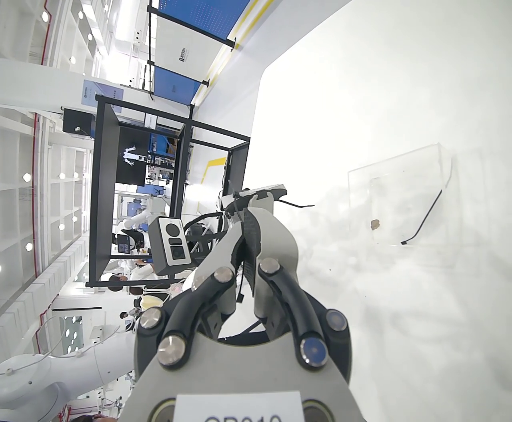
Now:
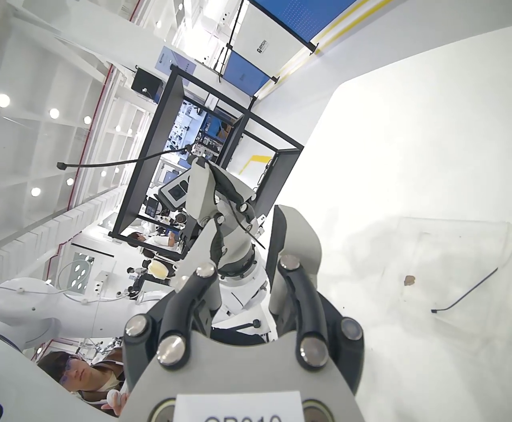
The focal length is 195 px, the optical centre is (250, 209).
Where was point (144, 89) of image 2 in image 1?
[77, 128]
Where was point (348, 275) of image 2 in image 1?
[324, 240]
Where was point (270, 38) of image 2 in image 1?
[188, 45]
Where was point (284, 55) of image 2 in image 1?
[207, 58]
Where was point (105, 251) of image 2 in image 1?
[91, 305]
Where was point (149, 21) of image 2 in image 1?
[61, 60]
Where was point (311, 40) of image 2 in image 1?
[227, 36]
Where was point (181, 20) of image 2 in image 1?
[94, 50]
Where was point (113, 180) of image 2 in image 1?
[74, 229]
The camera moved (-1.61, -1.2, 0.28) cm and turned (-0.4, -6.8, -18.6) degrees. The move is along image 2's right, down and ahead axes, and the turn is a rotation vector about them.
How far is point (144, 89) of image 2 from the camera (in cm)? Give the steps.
Match in image 1: (77, 128)
Lens distortion: too large to triangulate
Depth ≈ 266.1 cm
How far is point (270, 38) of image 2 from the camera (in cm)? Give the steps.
Match in image 1: (188, 45)
Lens distortion: too large to triangulate
Depth ≈ 267.0 cm
